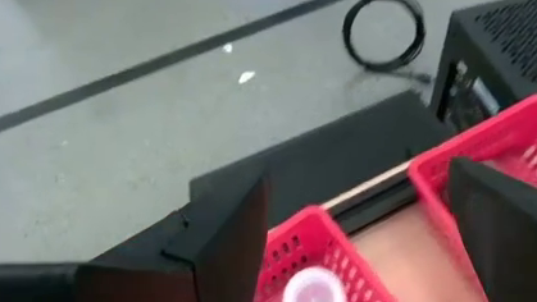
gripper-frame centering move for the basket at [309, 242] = left: 0.018 m, down: 0.110 m
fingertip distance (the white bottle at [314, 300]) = 0.125 m
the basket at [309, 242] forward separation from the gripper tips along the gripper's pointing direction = 0.107 m
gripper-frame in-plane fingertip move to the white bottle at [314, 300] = left: 0.014 m, down: 0.108 m
